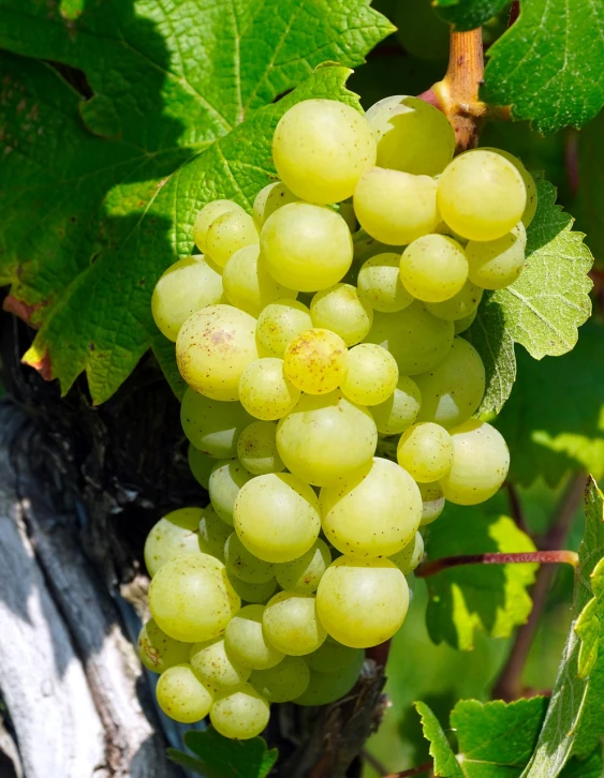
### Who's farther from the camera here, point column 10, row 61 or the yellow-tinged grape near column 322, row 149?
Point column 10, row 61.

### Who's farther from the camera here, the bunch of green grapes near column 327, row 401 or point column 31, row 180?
Point column 31, row 180.

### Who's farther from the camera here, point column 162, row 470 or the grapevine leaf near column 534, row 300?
Point column 162, row 470.

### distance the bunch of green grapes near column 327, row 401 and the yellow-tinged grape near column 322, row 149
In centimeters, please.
4.0 cm.

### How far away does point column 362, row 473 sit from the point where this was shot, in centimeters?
21.2 cm.

